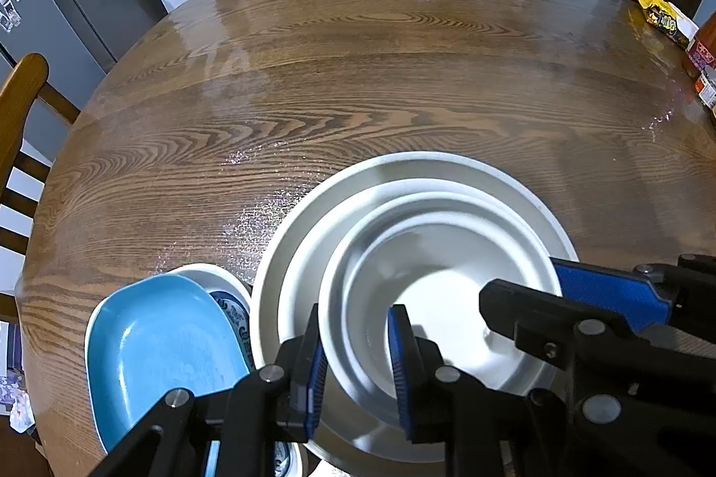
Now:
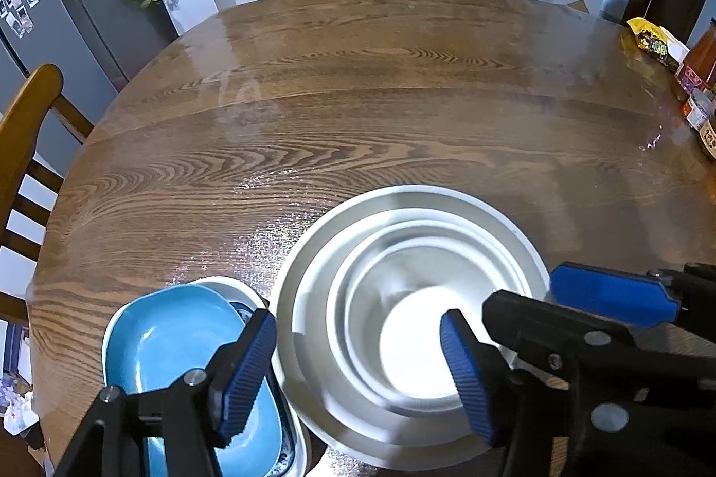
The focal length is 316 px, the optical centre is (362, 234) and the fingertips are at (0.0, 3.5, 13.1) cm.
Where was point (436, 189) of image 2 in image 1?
[447, 156]
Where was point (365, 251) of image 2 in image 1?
[365, 229]
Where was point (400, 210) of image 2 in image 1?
[406, 181]
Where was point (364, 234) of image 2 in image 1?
[363, 210]
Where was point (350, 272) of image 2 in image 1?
[348, 254]
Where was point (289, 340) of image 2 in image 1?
[276, 335]
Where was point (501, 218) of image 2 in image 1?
[524, 187]
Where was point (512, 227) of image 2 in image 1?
[537, 199]
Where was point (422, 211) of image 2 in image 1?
[432, 182]
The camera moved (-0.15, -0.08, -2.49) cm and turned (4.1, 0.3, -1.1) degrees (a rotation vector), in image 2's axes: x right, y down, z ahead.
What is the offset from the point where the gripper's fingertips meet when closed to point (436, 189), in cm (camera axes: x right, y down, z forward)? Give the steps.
In image 1: (447, 156)
Lens distortion: small
Corrected for the turn = (447, 156) rotated by (-4.1, -0.3, 1.1) degrees = (445, 181)
Disparity in x = 445 − 436 = 9 px, too small to triangulate
Depth ≈ 16.3 cm
Right of the camera ≈ 4.0 cm
Down from the camera ≈ -2.4 cm
Offset = (right, down, depth) − fingertips = (4.0, -2.4, 16.3) − (0.0, 3.5, 13.1) = (4.0, -5.9, 3.2) cm
Between the fingers? no
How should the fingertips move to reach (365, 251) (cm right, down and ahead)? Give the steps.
In image 1: (365, 229)
Lens distortion: small
Corrected for the turn = (365, 229) rotated by (-4.1, -0.3, 1.1) degrees = (363, 252)
Disparity in x = 363 − 365 = -2 px, too small to triangulate
Depth ≈ 14.1 cm
Right of the camera = (x − centre x) × depth / focal length = (365 − 362) × 14.1 / 316 = 0.1 cm
Down from the camera = (y − centre y) × depth / focal length = (251 − 234) × 14.1 / 316 = 0.8 cm
Offset = (right, down, depth) − fingertips = (0.1, 0.8, 14.1) − (0.0, 3.5, 13.1) = (0.1, -2.7, 1.0) cm
Between the fingers? no
